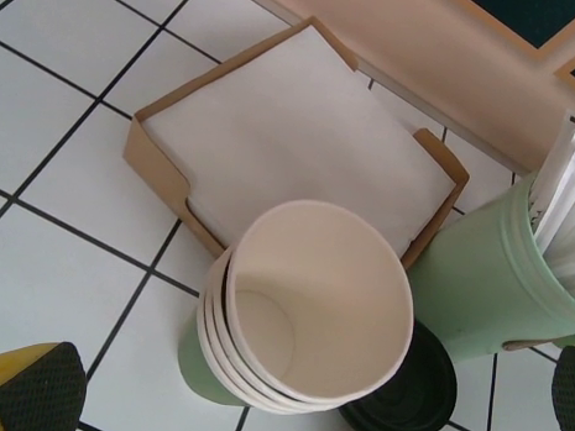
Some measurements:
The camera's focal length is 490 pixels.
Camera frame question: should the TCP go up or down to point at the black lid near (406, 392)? Down
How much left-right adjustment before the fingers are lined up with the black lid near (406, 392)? 6.6 cm right
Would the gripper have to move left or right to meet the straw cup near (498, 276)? Right
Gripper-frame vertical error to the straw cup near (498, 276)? 11.2 cm down
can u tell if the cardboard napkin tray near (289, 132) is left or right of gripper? Left
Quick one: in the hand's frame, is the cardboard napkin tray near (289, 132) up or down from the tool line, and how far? 5.9 cm down
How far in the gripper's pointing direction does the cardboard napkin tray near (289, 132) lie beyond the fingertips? 29.8 cm
